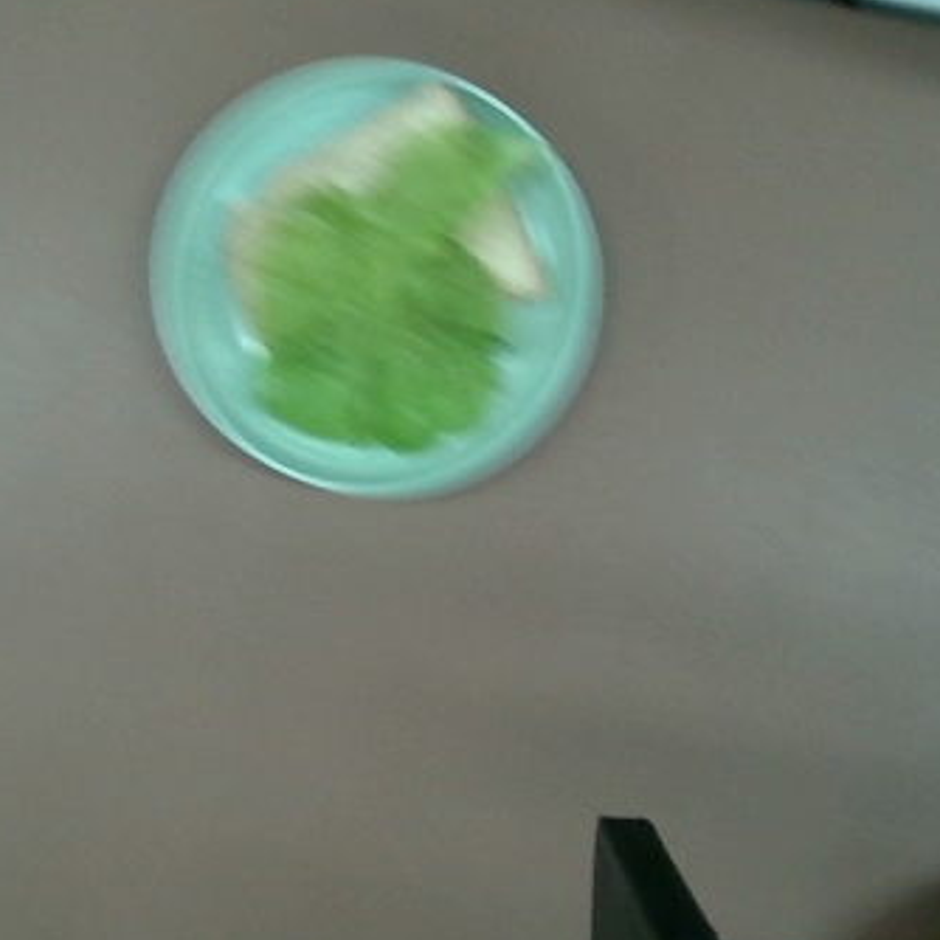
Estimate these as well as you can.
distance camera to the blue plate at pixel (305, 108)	50.7 centimeters
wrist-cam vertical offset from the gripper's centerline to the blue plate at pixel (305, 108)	up by 20.0 centimeters
